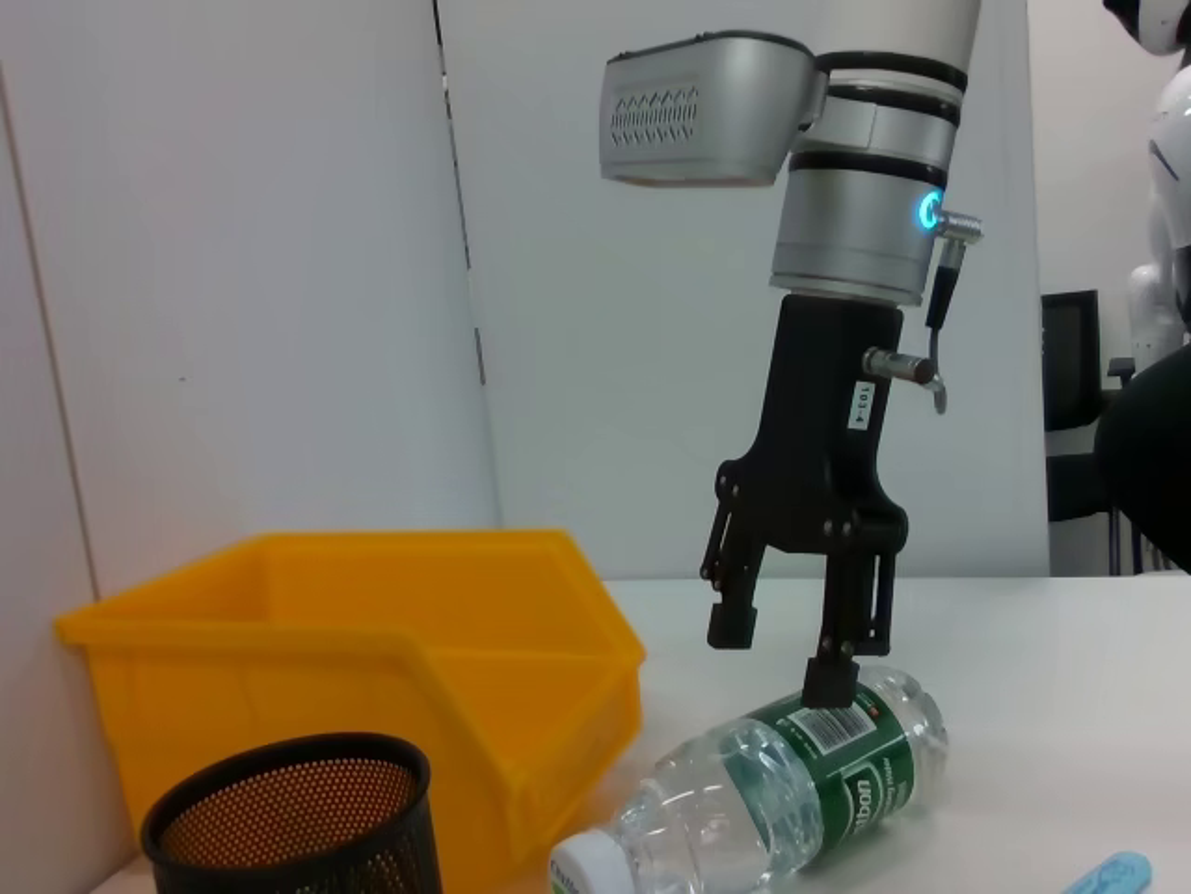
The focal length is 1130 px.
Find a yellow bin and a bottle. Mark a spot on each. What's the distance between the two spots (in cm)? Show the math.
Yellow bin: pixel (477, 647), depth ≈ 56.3 cm
Bottle: pixel (767, 792), depth ≈ 42.1 cm
Difference in the image plane ≈ 12.4 cm
Depth difference = 56.3 - 42.1 = 14.2 cm
Total distance = √(difference in the image plane² + depth difference²) = √(12.4² + 14.2²) = 18.9 cm
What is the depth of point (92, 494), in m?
0.513
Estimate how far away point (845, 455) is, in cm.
37.9
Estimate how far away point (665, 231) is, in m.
0.803
